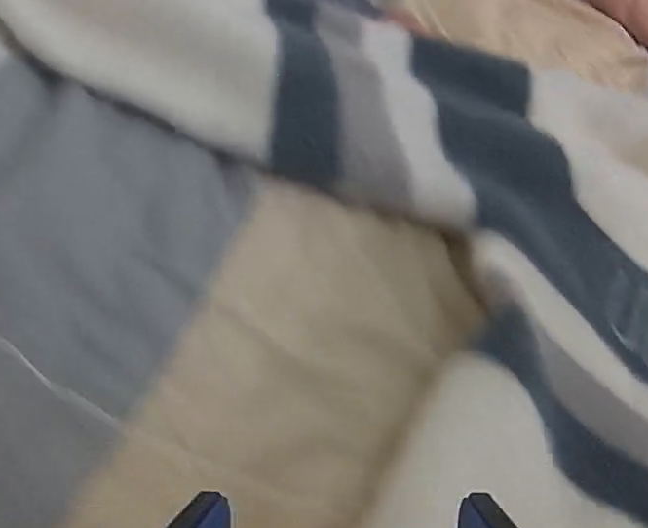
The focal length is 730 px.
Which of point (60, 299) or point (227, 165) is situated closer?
point (60, 299)

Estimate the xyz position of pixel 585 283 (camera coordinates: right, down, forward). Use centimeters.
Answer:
(14.2, 0.9, 38.4)

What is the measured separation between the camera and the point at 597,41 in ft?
2.078

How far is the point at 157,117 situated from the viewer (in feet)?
1.211

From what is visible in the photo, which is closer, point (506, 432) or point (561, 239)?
point (506, 432)

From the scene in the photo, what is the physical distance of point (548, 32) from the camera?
0.608 meters

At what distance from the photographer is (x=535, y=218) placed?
0.386 metres

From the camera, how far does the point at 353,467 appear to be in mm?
282

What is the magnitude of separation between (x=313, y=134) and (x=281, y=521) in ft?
0.637

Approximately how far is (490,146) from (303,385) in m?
0.196

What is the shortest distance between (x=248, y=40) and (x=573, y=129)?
0.229 metres

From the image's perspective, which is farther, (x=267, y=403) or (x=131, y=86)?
(x=131, y=86)

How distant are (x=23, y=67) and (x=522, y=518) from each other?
32.9 centimetres

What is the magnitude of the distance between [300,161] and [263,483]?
16.7 cm

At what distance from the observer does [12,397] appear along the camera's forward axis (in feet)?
0.817

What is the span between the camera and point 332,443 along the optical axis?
28.5 centimetres

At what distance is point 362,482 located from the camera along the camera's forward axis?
0.914 feet

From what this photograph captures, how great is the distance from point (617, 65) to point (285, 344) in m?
0.483

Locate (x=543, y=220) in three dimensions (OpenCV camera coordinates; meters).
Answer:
(0.120, -0.026, 0.393)

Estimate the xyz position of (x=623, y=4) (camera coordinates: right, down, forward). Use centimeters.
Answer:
(28.6, -25.9, 64.2)

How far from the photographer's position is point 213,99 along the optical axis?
36.8cm
